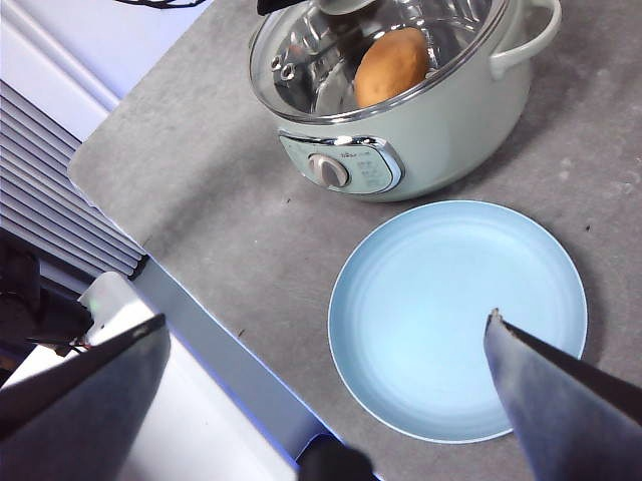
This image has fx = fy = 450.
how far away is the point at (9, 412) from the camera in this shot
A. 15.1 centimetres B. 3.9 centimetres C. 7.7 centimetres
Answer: C
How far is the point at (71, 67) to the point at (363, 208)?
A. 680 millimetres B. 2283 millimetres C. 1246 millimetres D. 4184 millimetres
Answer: C
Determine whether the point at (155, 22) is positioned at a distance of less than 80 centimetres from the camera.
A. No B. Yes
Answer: A
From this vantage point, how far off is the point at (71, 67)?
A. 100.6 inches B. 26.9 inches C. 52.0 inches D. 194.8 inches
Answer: C
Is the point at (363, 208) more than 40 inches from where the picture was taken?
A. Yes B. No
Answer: B
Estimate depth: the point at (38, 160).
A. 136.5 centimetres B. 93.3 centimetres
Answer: A
